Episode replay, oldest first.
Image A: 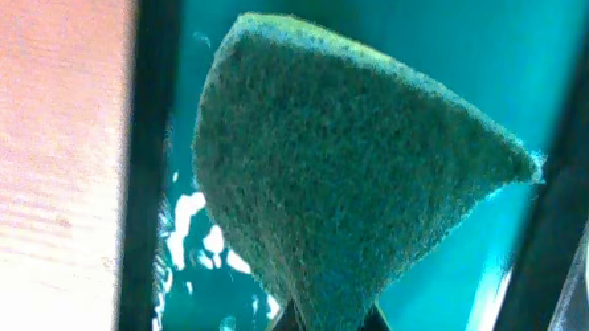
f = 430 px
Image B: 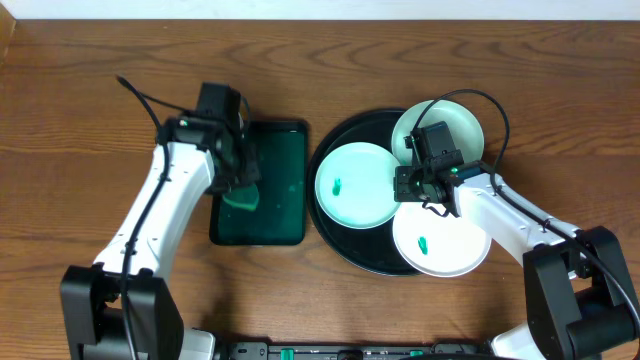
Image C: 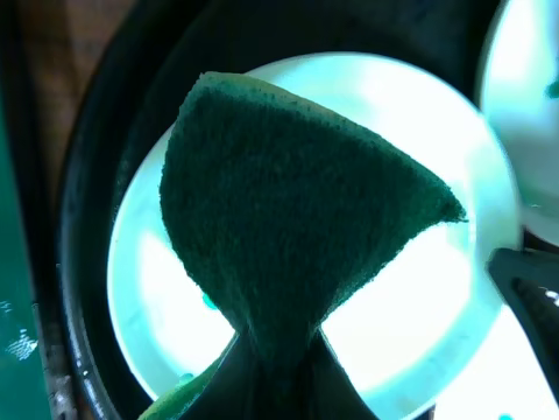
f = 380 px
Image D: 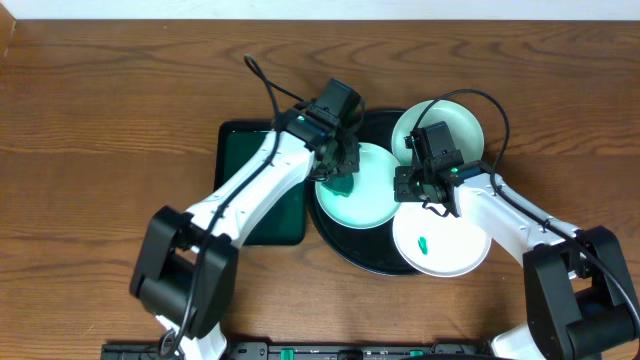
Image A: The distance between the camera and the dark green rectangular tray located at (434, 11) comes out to 181 millimeters.
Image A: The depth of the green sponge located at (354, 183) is 81 millimeters.
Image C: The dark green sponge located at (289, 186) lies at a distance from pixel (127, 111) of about 97 millimeters.
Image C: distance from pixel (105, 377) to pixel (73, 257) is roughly 56 millimeters
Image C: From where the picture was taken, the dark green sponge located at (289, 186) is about 81 millimeters away.
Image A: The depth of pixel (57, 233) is 211 millimeters.
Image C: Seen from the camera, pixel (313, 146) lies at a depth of 82 millimeters.
